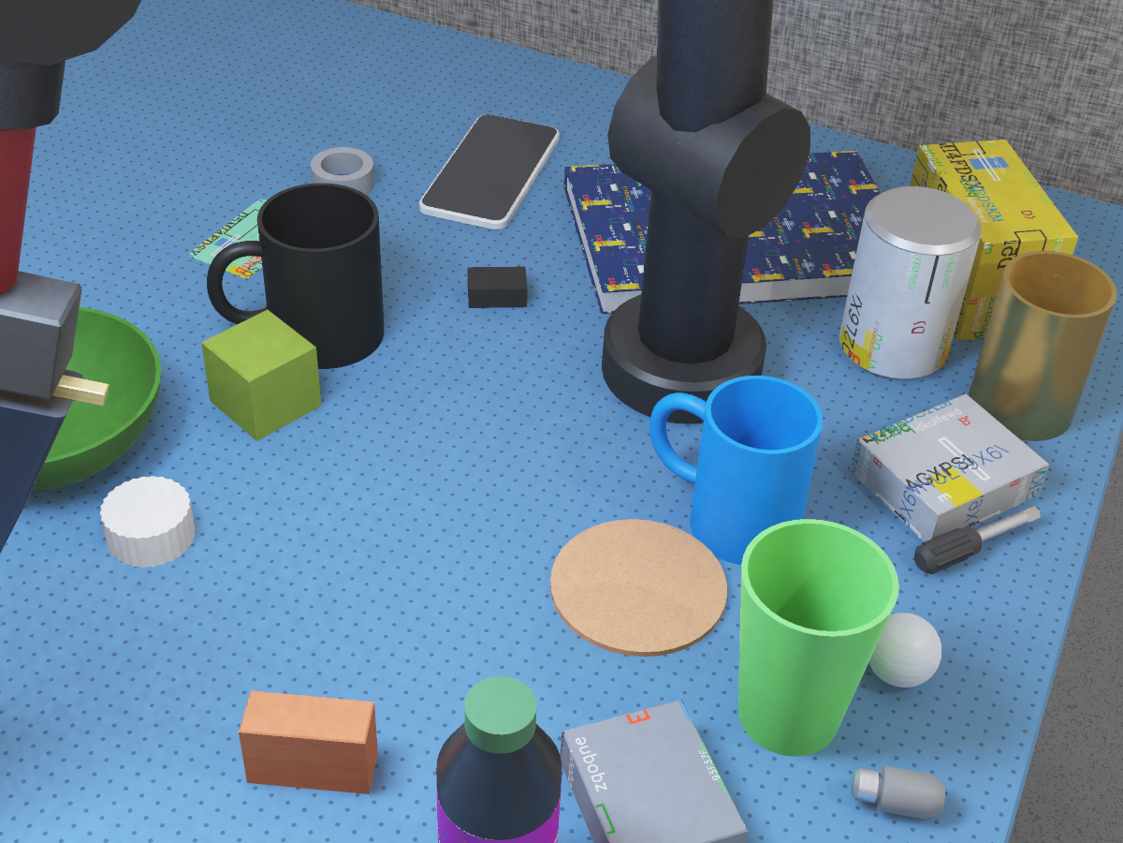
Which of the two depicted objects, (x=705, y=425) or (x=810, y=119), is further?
(x=810, y=119)

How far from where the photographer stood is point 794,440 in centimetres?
89.2

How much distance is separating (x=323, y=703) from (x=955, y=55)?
804 mm

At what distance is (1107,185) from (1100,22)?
0.474ft

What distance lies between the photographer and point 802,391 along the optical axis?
2.855ft

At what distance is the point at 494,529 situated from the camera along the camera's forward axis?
904 mm

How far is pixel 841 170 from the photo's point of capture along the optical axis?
1.18m

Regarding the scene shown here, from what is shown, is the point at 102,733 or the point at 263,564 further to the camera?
the point at 263,564

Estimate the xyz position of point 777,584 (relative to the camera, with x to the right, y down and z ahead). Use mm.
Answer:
(111, 83, 784)

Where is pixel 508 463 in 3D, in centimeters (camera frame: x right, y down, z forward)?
(-3.3, 2.6, 94.6)

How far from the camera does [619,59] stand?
1.40 m

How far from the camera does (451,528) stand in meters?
0.90

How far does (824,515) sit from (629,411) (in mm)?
146

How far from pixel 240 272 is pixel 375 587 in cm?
31.7

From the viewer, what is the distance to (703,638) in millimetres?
848

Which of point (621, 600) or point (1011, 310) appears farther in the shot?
point (1011, 310)

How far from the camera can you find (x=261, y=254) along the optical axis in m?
0.97

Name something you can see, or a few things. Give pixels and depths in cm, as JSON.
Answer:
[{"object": "box", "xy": [948, 467], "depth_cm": 91.8}, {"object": "coaster", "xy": [638, 587], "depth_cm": 86.9}]
